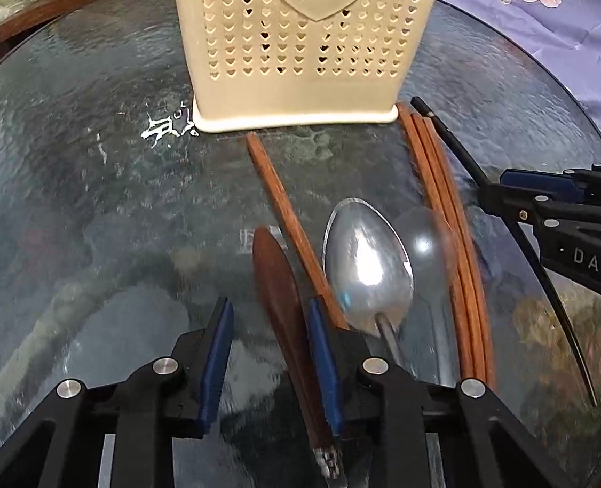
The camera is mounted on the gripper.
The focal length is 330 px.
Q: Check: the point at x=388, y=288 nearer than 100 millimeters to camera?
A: No.
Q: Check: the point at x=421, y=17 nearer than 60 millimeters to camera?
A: No.
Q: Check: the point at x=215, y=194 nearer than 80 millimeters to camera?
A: No.
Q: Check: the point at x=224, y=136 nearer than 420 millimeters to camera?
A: Yes.
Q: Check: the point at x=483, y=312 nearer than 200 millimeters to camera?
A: Yes.
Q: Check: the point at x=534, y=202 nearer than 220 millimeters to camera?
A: Yes.
